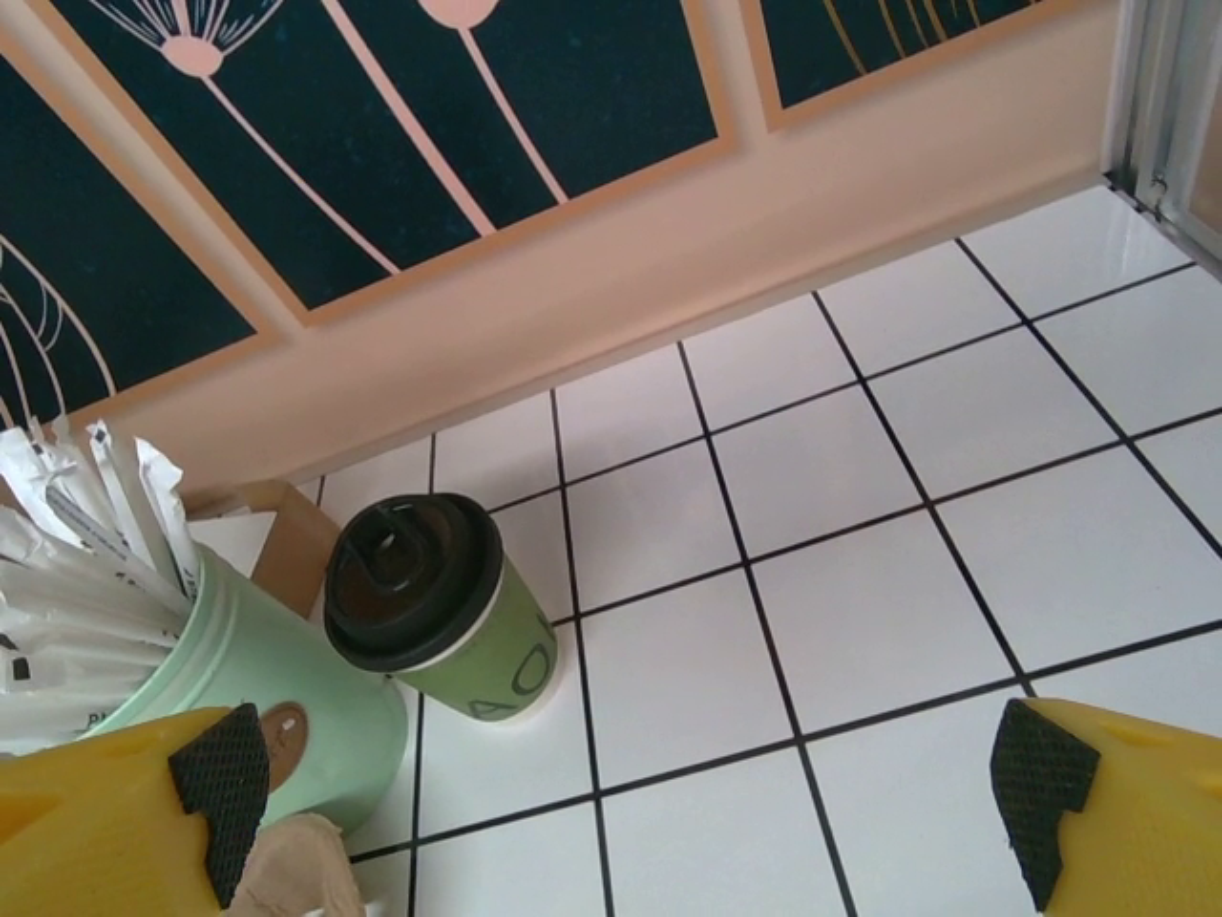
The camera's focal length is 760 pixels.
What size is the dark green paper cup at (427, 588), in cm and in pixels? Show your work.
Physical size ≈ 12.2 cm
Endpoints: (337, 548), (556, 646)
Size in pixels = √((556 − 337)² + (646 − 548)²) = 240 px
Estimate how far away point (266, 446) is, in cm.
61.9
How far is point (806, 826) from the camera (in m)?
0.319
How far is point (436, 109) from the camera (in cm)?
45.1
